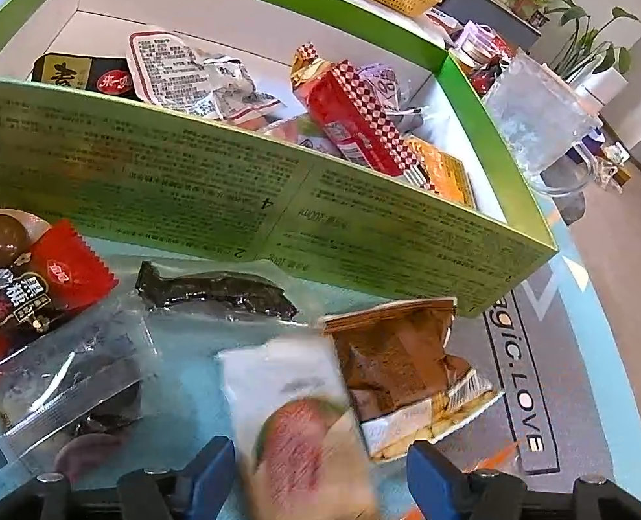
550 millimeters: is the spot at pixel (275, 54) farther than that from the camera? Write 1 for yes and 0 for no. 0
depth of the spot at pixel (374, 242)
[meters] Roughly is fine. about 0.21 meters
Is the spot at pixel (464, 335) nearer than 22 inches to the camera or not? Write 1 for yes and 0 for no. 1
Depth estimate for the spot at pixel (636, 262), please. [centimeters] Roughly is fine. about 228 centimeters
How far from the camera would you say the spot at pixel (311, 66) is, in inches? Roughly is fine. about 10 inches
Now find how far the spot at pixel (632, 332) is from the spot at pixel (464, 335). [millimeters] about 1972 millimeters
